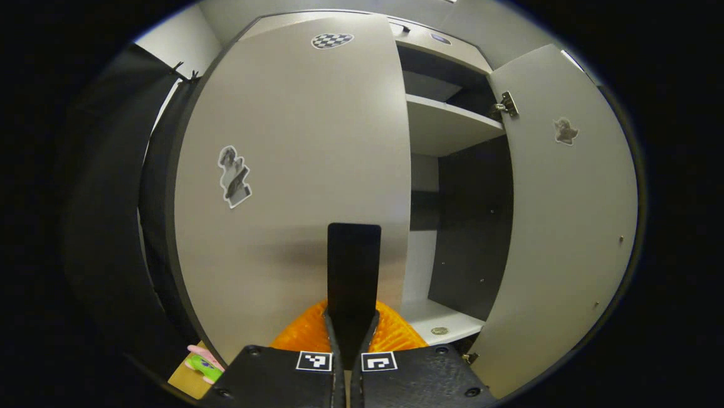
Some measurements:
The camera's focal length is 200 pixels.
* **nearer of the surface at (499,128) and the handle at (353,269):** handle at (353,269)
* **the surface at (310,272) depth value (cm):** 16.5
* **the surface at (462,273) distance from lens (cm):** 38.6
